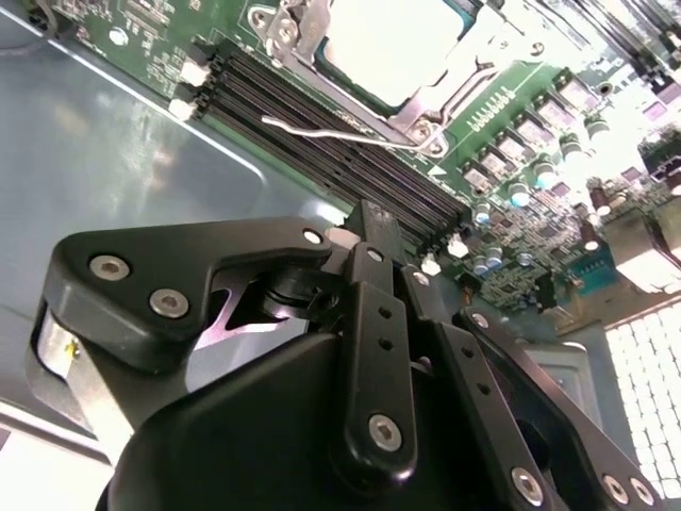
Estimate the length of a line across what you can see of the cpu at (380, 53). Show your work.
Actual size ≈ 4.8 cm
Edge pixels: (325, 53), (447, 53)
Apparent size = 447 − 325 = 122 px
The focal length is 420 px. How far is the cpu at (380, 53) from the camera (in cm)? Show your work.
Distance = focal length × actual size ÷ apparent size = 420 × 4.8 ÷ 122 = 16.5 cm
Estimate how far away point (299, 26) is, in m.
0.166
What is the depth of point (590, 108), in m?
0.170
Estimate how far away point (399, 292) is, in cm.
12.0
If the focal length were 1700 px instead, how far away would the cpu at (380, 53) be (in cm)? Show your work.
Distance = focal length × actual size ÷ apparent size = 1700 × 4.8 ÷ 122 = 66.9 cm
